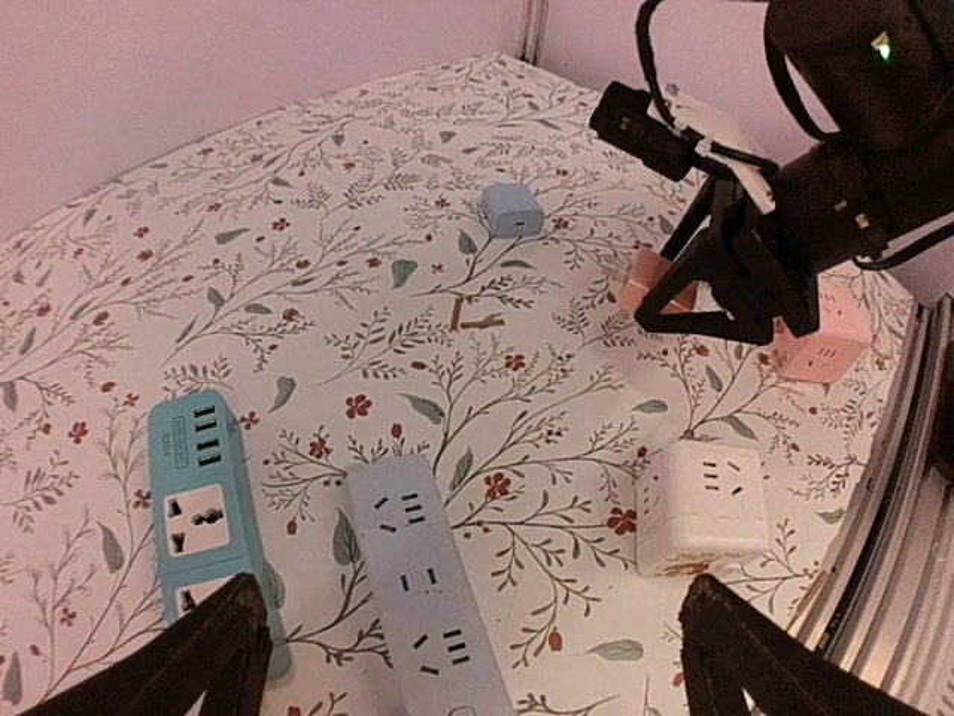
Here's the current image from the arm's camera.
What tool-frame translation puts the tip on the white adapter at pixel (441, 652)?
a. left 1in; down 4in; forward 2in
b. left 1in; up 4in; forward 2in
Answer:
a.
What's the forward offset of the teal power strip at pixel (203, 507) from the fingertips along the tool axis?
a. 4in
b. 8in
c. 2in
Answer:
a.
Lateral offset, tool tip to the teal power strip at pixel (203, 507)?
a. left 5in
b. right 5in
Answer:
a.
